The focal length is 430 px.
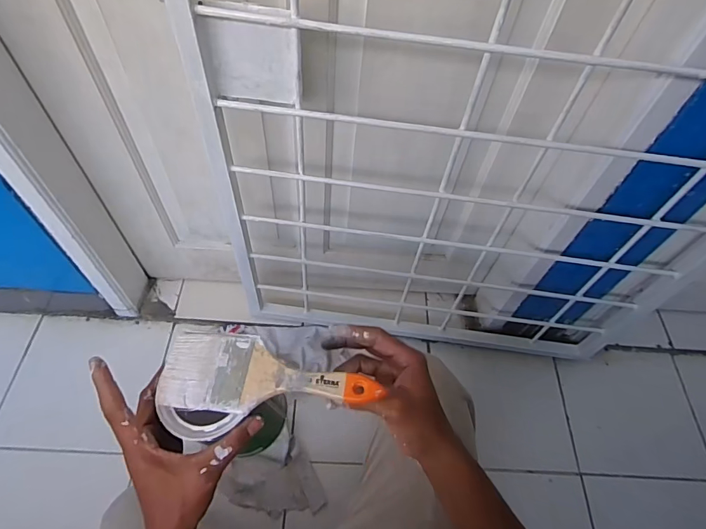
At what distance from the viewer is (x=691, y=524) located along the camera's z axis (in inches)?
35.02

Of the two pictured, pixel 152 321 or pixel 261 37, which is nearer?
pixel 261 37

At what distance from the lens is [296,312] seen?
1001 mm

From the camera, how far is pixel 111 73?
60.1 cm

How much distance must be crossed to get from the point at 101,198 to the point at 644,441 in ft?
4.136

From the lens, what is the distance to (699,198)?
0.627 m

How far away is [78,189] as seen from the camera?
77.3 cm

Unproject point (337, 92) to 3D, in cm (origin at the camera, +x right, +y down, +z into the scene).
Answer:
(-2.2, -24.8, 61.8)

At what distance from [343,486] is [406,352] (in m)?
0.530

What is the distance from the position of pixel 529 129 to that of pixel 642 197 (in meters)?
0.193

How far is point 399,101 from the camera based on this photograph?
61.5 centimetres

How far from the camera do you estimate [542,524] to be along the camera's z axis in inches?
34.27

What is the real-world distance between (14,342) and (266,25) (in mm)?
926

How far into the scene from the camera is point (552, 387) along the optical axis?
3.139ft

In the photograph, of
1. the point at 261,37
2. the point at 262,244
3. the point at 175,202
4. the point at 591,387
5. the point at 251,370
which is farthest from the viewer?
the point at 591,387

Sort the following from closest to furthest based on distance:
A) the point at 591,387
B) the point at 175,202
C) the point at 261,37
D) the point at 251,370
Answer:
the point at 251,370 < the point at 261,37 < the point at 175,202 < the point at 591,387

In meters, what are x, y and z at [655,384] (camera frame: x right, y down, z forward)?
(0.702, 0.278, 0.998)

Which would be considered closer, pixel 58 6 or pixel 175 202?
pixel 58 6

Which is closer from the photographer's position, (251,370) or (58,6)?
(251,370)

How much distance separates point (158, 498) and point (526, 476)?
782 mm

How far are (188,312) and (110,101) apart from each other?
1.708 feet

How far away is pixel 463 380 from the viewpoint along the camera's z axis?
0.997m

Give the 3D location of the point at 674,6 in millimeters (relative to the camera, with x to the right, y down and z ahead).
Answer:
(346, -278, 463)
